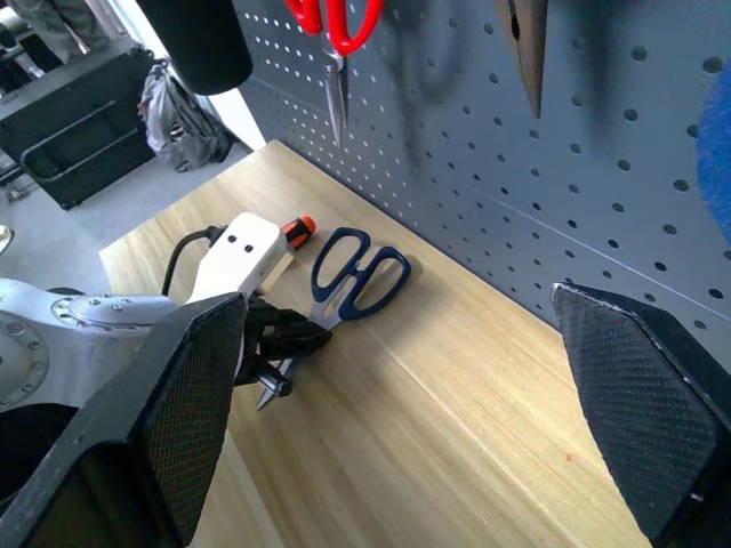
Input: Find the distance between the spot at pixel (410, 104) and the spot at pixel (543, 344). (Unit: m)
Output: 0.196 m
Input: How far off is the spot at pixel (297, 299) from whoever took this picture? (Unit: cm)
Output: 43.8 cm
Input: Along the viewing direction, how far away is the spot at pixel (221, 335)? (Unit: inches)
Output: 3.5 in
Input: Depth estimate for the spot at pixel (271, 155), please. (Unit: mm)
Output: 647 mm
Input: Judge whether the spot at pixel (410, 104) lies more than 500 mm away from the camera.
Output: No
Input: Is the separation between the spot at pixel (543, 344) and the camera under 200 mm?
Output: No
